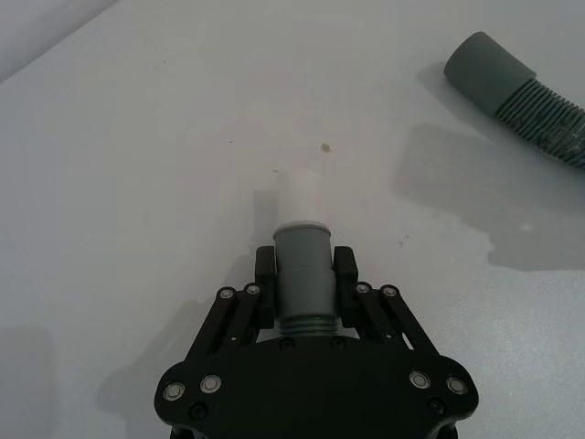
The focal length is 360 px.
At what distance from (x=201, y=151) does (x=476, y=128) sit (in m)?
0.149

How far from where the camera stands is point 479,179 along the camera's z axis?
18.4 cm

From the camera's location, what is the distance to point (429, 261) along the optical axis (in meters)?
0.161

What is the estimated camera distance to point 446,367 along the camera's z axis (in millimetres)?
92

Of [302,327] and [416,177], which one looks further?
[416,177]

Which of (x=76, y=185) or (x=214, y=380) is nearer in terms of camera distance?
(x=214, y=380)

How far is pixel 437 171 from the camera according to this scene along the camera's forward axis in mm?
181

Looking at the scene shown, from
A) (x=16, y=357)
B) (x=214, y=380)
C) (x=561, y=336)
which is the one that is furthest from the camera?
(x=561, y=336)

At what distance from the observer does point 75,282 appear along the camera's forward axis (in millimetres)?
132

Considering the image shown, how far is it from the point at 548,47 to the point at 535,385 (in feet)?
0.712

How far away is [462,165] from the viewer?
186 millimetres

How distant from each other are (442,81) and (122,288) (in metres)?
0.200

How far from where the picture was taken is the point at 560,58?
0.232 meters

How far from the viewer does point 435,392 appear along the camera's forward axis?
0.278 ft

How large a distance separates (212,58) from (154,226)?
0.307ft

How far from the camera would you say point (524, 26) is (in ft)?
0.803

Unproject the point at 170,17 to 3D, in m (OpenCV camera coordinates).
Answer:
(-0.063, -0.106, 0.187)

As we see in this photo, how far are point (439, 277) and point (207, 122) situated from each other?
0.127 meters

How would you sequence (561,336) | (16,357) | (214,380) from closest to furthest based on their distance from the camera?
1. (214,380)
2. (16,357)
3. (561,336)

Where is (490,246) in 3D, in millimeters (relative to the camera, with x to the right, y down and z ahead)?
(94, 12, 169)

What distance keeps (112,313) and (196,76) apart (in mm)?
116

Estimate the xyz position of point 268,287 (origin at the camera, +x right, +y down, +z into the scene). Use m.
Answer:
(-0.009, 0.024, 0.131)
